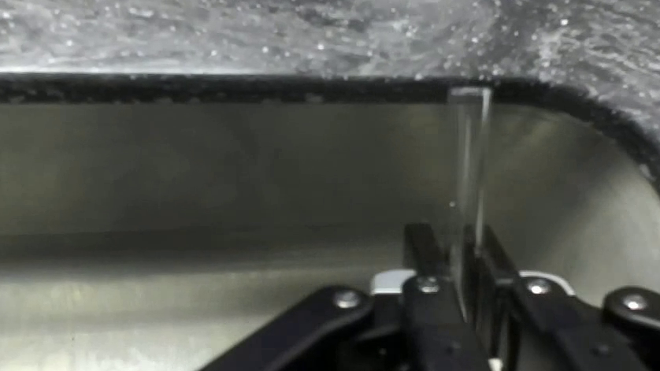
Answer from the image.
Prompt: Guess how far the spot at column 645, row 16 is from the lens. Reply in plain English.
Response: Relative to the camera, the spot at column 645, row 16 sits at a depth of 7.3in.

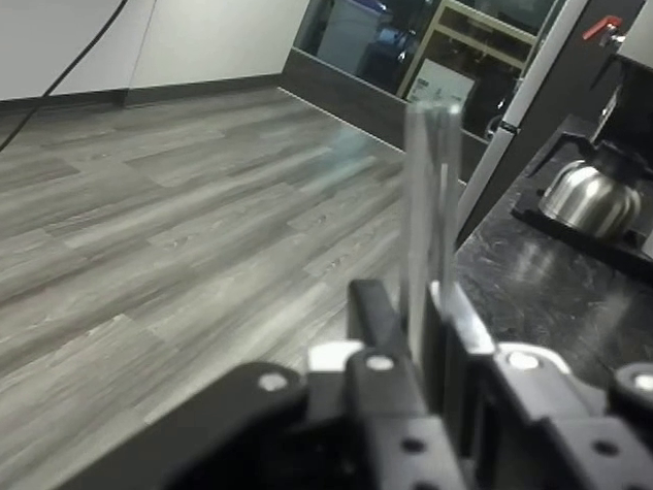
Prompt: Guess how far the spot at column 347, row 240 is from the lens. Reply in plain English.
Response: Relative to the camera, the spot at column 347, row 240 sits at a depth of 128.1in.

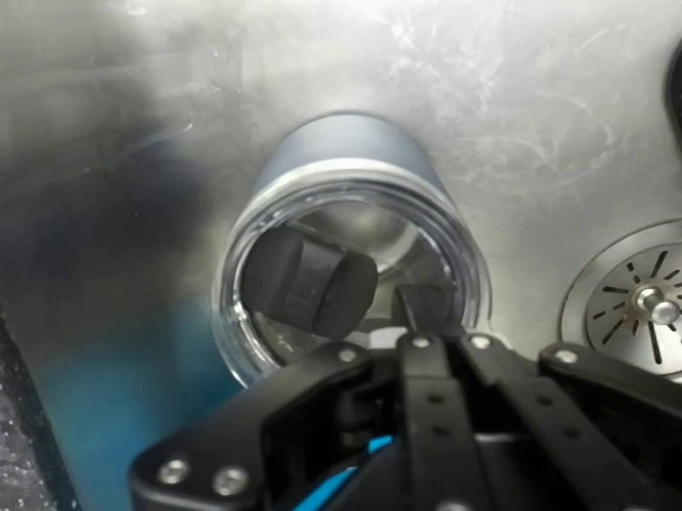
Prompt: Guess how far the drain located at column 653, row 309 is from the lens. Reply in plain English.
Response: Relative to the camera, the drain located at column 653, row 309 sits at a depth of 11.5in.

